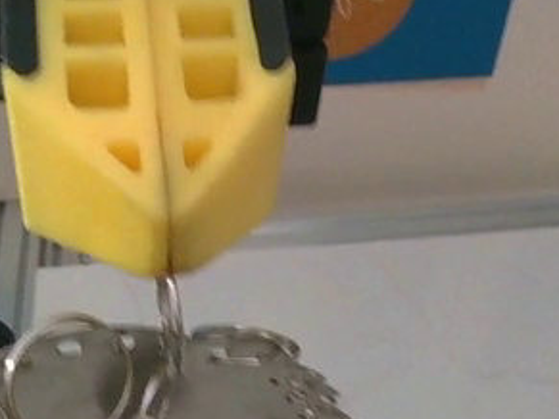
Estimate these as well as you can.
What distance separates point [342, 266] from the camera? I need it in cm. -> around 77.5 centimetres
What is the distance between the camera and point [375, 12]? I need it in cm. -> around 74.8 centimetres
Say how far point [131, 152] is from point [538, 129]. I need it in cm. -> around 83.9 centimetres
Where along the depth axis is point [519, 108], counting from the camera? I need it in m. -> around 0.866 metres
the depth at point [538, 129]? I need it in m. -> around 0.891 metres
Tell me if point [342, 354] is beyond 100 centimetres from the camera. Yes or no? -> no
